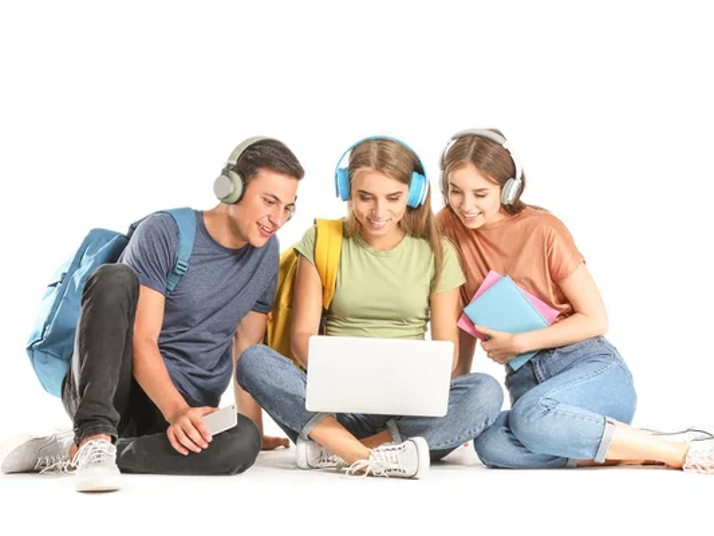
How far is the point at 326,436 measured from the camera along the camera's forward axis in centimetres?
324

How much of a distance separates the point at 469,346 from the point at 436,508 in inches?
46.8

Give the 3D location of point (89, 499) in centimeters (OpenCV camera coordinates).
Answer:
(-64, 55, 260)

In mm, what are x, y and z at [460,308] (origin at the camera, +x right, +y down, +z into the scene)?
(349, 138, 3662)

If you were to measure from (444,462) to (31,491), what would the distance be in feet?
4.61

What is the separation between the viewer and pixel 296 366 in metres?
3.48

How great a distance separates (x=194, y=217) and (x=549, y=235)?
1181 millimetres

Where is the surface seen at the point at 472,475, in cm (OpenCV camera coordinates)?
(35, 62, 324)

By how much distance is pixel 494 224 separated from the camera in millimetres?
3694

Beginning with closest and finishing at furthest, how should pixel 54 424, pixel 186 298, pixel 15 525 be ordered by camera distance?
pixel 15 525
pixel 186 298
pixel 54 424

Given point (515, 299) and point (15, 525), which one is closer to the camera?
point (15, 525)

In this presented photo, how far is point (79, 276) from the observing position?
324cm

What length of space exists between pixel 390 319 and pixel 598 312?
699 mm

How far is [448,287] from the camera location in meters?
3.53

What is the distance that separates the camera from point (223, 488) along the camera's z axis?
2844mm

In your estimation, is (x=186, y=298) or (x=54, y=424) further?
(x=54, y=424)

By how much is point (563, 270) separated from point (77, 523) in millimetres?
1886

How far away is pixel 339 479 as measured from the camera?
10.0 ft

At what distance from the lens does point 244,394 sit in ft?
12.1

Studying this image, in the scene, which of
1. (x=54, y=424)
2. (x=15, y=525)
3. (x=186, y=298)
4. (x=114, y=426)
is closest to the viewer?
(x=15, y=525)

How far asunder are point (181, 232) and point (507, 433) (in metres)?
1.21

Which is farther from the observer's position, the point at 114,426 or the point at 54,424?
the point at 54,424

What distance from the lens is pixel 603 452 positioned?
3329 mm
